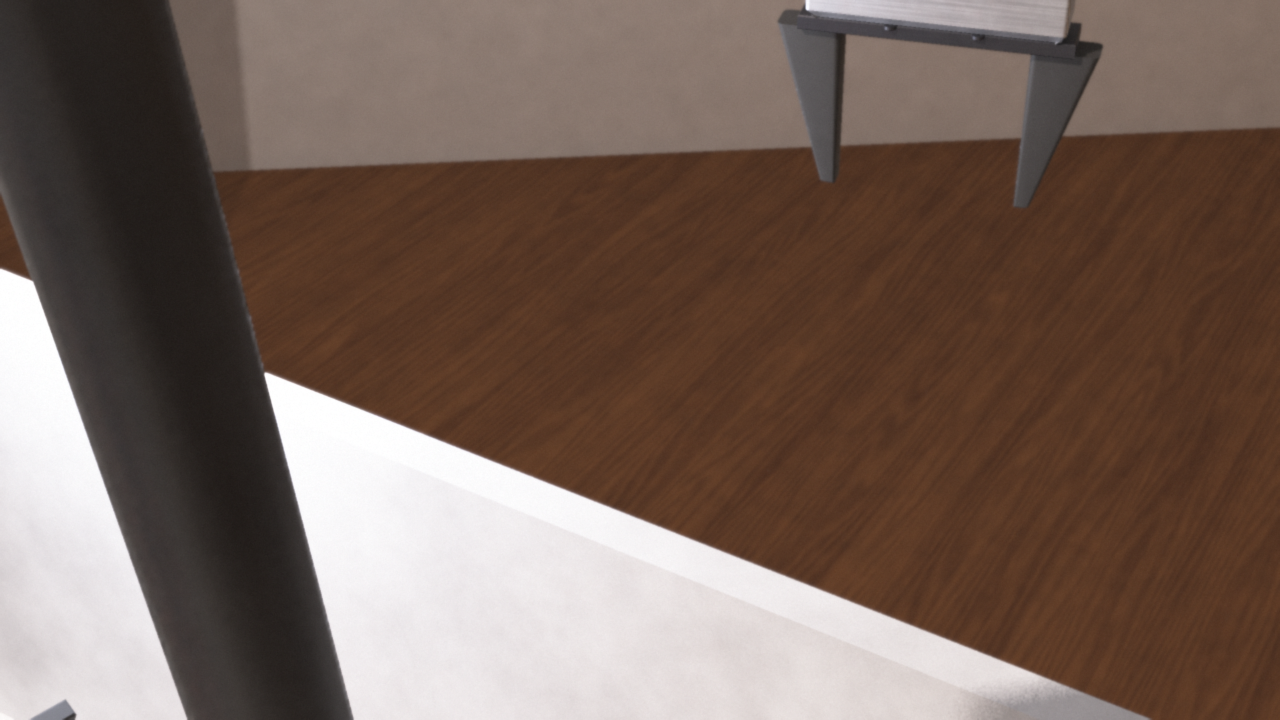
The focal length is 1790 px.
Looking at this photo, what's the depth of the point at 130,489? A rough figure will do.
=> 0.4 m
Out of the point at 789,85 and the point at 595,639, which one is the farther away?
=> the point at 789,85
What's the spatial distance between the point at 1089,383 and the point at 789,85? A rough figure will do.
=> 1.0 m
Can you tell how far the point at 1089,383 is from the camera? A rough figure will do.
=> 2.9 m
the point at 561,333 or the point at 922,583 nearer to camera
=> the point at 922,583
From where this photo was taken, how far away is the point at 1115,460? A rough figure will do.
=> 2.7 m
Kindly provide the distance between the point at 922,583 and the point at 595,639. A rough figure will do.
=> 1.9 m
